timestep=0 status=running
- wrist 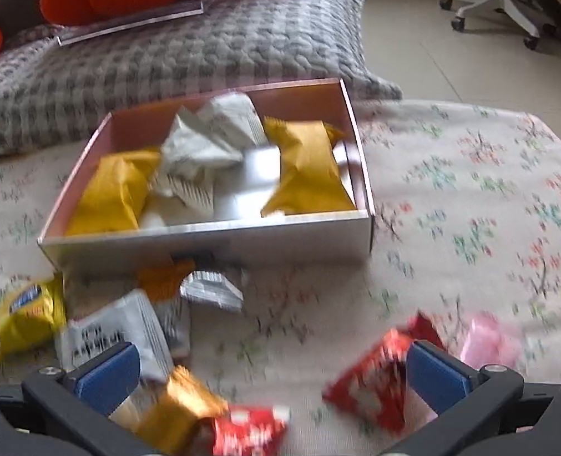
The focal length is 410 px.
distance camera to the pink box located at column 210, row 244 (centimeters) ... 28
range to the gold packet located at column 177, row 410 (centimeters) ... 21
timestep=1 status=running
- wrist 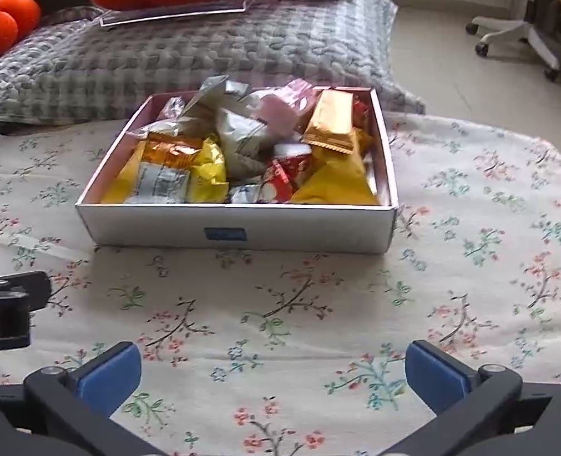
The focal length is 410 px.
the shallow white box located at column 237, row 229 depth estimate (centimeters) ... 31
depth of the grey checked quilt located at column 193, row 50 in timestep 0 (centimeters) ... 44
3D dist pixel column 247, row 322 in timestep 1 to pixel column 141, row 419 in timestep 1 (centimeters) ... 10
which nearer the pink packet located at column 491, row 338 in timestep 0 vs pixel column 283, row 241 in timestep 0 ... pink packet located at column 491, row 338 in timestep 0
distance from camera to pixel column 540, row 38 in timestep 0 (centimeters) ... 139
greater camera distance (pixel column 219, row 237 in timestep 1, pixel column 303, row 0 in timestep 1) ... pixel column 303, row 0 in timestep 1
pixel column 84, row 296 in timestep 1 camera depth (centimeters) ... 30
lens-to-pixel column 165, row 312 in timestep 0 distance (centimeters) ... 26
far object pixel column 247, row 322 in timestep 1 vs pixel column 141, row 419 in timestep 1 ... pixel column 247, row 322 in timestep 1
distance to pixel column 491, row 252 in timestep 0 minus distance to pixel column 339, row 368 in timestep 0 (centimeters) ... 5
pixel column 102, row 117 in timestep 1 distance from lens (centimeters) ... 50
